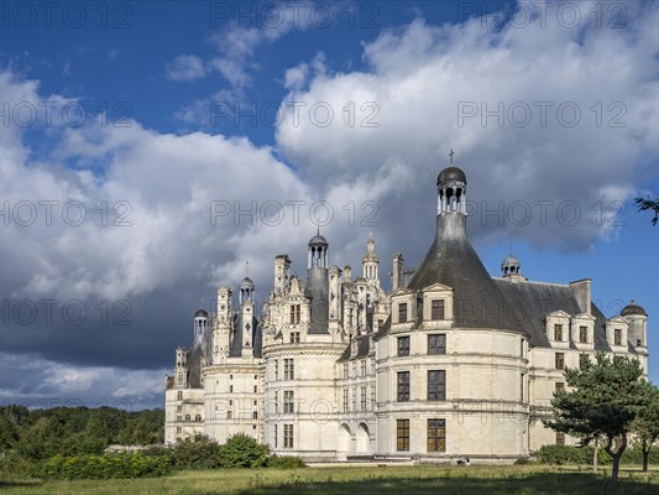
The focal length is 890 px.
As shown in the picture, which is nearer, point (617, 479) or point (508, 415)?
point (617, 479)

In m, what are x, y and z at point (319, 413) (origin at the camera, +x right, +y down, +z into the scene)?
(-0.87, 14.71, 78.75)

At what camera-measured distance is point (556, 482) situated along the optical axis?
119 feet

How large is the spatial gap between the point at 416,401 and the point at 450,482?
25.4 metres

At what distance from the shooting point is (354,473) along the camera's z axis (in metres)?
46.2

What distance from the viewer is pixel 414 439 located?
6230cm

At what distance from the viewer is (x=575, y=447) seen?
208 ft

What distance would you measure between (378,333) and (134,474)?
83.8ft

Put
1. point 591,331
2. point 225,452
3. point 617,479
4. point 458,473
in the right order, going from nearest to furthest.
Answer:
point 617,479 → point 458,473 → point 225,452 → point 591,331

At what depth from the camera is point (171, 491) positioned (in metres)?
32.4

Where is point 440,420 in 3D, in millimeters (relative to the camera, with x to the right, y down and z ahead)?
(7763, 12034, 62077)

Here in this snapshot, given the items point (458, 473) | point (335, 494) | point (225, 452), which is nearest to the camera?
point (335, 494)

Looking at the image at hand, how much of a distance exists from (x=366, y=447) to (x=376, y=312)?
1137 cm

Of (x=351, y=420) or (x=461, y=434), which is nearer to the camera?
(x=461, y=434)

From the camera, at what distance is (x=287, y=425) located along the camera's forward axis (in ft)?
262

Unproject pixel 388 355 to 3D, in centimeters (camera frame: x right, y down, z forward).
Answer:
(433, 789, 6487)

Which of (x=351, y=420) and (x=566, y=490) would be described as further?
(x=351, y=420)

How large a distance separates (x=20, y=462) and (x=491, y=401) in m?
31.0

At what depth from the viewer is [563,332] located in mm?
70586

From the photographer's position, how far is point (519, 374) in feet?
210

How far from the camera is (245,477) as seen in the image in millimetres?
44133

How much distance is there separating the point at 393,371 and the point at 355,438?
13304 millimetres

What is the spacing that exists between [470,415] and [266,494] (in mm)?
33410
